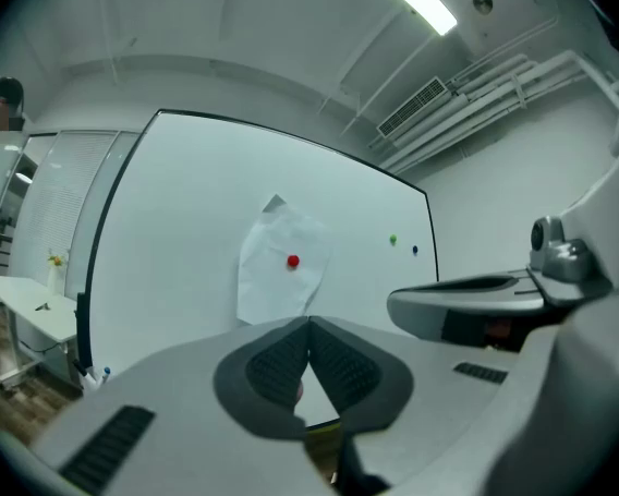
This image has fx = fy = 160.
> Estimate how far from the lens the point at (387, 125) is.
1426 millimeters.
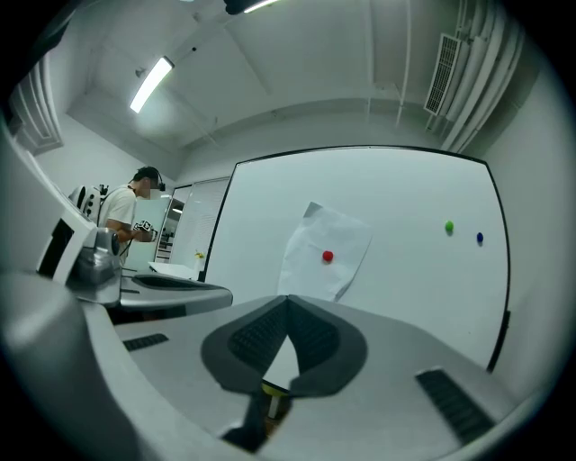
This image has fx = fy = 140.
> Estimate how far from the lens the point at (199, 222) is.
1940 millimeters.
